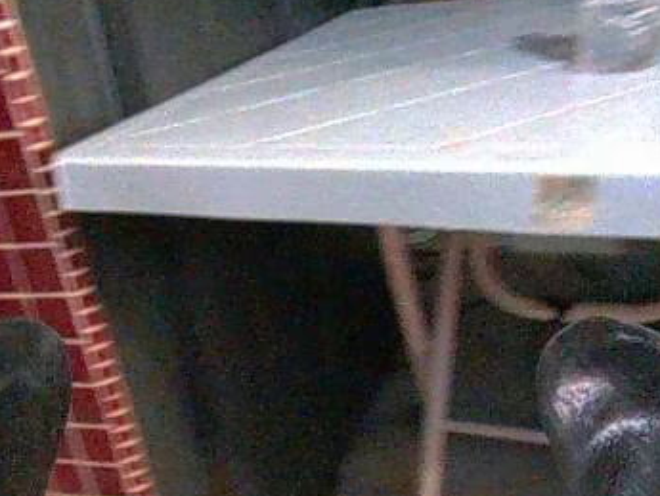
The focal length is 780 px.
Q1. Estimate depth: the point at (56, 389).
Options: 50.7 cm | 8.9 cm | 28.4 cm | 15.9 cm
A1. 8.9 cm

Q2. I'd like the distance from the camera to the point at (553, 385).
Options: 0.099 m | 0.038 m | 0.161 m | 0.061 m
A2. 0.099 m

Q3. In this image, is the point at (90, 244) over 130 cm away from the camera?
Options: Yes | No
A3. No

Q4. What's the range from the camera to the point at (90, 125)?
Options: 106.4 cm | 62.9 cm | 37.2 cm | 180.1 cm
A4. 62.9 cm

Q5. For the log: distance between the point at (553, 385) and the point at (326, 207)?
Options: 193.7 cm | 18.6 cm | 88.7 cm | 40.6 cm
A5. 40.6 cm

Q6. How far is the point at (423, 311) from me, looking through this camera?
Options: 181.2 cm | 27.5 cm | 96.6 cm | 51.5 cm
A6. 96.6 cm

